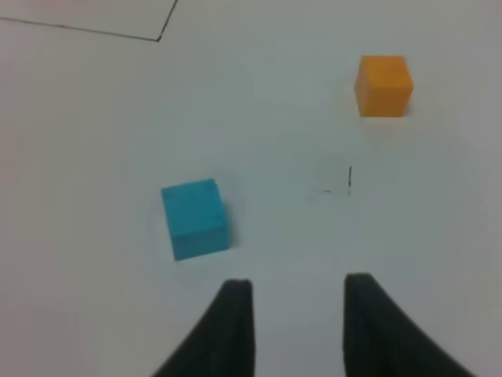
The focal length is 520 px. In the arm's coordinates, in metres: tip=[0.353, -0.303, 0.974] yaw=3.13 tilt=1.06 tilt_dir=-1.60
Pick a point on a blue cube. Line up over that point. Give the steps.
Blue cube: at (196, 217)
Going straight down, the gripper lands: below the image
Error right in the image ≈ -0.051 m
Error up in the image ≈ 0.148 m
Image right, in the arm's axes = (cos(yaw), sin(yaw)) = (cos(3.13), sin(3.13)) = (-1.000, 0.012)
Image up, in the arm's axes = (-sin(yaw), cos(yaw)) = (-0.012, -1.000)
Move = error right · image right + error up · image up = -0.051 · (-1.000, 0.012) + 0.148 · (-0.012, -1.000) = (0.049, -0.149) m
Goal = tip + move = (0.353, -0.303) + (0.049, -0.149) = (0.402, -0.452) m
Distance to move = √(0.049² + (-0.149)²) = 0.157 m
Lined up before the move (within 0.02 m)? 0.157 ≥ 0.02, so no
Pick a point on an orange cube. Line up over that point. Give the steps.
Orange cube: at (384, 85)
Going straight down, the gripper lands: below the image
Error right in the image ≈ 0.101 m
Error up in the image ≈ 0.288 m
Image right, in the arm's axes = (cos(yaw), sin(yaw)) = (cos(3.13), sin(3.13)) = (-1.000, 0.012)
Image up, in the arm's axes = (-sin(yaw), cos(yaw)) = (-0.012, -1.000)
Move = error right · image right + error up · image up = 0.101 · (-1.000, 0.012) + 0.288 · (-0.012, -1.000) = (-0.104, -0.287) m
Goal = tip + move = (0.353, -0.303) + (-0.104, -0.287) = (0.249, -0.590) m
Distance to move = √((-0.104)² + (-0.287)²) = 0.305 m
Lined up before the move (within 0.02 m)? 0.305 ≥ 0.02, so no
